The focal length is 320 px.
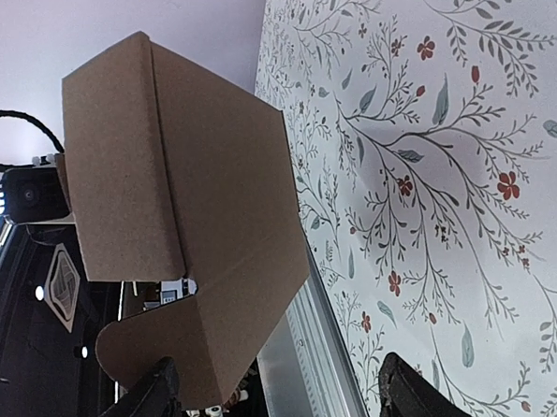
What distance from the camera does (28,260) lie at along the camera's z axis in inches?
114.89

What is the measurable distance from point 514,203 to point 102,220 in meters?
0.180

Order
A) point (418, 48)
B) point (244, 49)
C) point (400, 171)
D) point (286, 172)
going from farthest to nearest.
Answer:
point (244, 49) → point (286, 172) → point (400, 171) → point (418, 48)

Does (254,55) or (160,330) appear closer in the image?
(160,330)

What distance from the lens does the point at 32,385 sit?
238.1 cm

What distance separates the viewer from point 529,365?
0.107m

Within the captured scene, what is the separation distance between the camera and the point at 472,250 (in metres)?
0.152

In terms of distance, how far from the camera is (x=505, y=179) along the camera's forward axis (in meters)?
0.129

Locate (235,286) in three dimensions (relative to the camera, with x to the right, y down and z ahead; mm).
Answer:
(-18, 33, 132)

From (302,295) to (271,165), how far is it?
0.278 metres

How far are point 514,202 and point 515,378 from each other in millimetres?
88

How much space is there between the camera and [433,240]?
0.185m

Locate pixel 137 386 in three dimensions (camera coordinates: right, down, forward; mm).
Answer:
(-38, 48, 71)

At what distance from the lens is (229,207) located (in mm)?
141

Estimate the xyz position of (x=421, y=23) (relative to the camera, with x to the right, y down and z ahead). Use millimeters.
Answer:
(95, -122, 173)

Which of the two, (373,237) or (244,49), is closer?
(373,237)

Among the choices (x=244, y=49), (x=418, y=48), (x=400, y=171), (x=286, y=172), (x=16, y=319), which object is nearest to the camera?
(x=418, y=48)

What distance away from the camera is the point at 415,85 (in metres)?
0.191

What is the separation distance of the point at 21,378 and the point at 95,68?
388.7cm

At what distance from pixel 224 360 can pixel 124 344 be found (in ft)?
0.129

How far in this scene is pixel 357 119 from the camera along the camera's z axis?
0.901 ft

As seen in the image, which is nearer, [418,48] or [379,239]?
[418,48]

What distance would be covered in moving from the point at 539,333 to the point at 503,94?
0.115 meters
